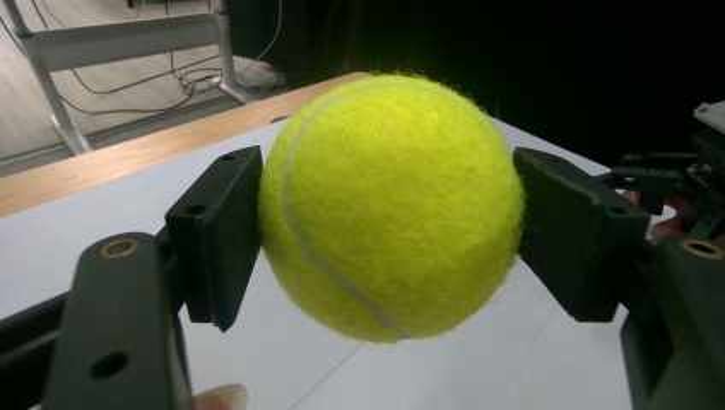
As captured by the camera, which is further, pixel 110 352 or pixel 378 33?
pixel 378 33

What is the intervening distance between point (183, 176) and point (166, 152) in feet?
0.295

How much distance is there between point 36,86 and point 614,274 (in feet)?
8.215

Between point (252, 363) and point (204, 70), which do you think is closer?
point (252, 363)

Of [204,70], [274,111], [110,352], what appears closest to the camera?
[110,352]

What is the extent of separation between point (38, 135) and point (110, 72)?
688 millimetres

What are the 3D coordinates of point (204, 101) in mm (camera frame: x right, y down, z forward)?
(-806, -531, 1903)

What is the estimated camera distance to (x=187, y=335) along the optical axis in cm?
25.4

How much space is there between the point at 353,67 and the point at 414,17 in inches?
13.54

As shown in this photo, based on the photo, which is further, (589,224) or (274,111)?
(274,111)

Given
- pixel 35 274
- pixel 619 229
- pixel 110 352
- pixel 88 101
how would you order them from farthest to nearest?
1. pixel 88 101
2. pixel 35 274
3. pixel 619 229
4. pixel 110 352

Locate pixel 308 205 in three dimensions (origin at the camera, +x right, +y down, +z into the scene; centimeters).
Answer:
(-1.2, 0.0, 8.5)

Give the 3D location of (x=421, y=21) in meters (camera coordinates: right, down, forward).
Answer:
(0.226, -0.678, 1.363)

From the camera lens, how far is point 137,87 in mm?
1939

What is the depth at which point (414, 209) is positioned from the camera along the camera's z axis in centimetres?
8.2

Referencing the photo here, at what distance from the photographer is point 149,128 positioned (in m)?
1.650

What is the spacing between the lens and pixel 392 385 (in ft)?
0.806

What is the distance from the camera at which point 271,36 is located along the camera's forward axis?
188.7cm

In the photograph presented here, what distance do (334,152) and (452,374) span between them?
22.8cm

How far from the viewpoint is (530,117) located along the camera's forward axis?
1085 millimetres

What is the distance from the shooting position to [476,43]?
117.8 cm

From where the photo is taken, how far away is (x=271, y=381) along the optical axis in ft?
0.780

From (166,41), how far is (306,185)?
192.6 cm
